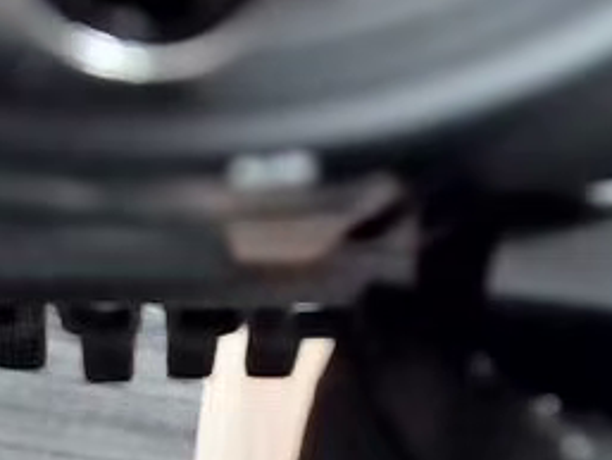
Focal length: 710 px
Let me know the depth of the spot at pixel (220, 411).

It's 590mm away.

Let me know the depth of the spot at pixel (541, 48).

It's 52mm away.

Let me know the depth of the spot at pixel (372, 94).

It's 51mm away.

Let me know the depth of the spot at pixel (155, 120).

It's 49mm away.

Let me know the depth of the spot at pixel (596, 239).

It's 57mm away.

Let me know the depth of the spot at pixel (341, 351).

It's 65mm away.

